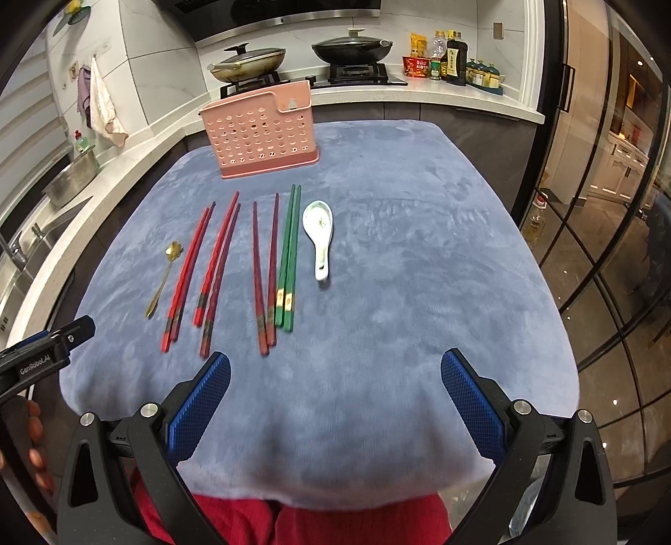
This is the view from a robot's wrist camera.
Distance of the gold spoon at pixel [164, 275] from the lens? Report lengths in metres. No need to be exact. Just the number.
0.29
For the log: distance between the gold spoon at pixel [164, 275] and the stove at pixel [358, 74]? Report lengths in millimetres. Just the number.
997
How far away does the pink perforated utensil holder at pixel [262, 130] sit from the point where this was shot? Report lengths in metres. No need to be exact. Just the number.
0.36
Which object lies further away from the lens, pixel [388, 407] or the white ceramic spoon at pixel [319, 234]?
white ceramic spoon at pixel [319, 234]
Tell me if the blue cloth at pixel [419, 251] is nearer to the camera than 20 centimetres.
no
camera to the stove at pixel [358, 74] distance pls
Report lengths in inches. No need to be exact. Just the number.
31
